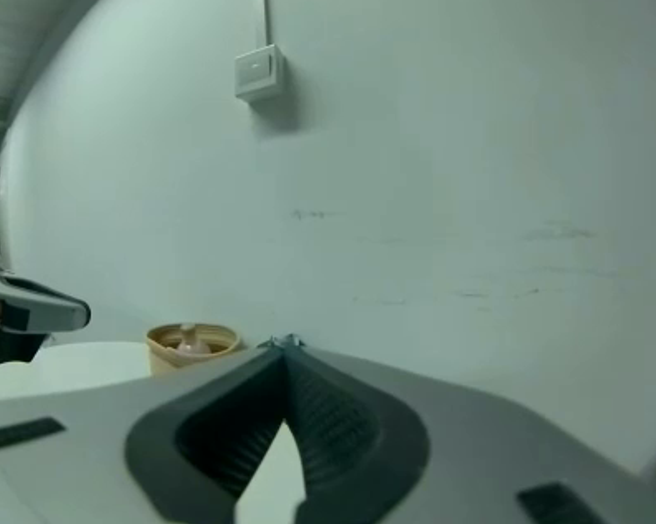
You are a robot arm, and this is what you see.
The point at [423, 167] appears at a camera distance of 0.367 m.
Seen from the camera, the point at [344, 38] lies at a depth of 0.343 m.
The z-distance from the camera to the point at [407, 192] is 0.382 m.
From the viewpoint of this photo, the point at [70, 232] is 0.704 m away.
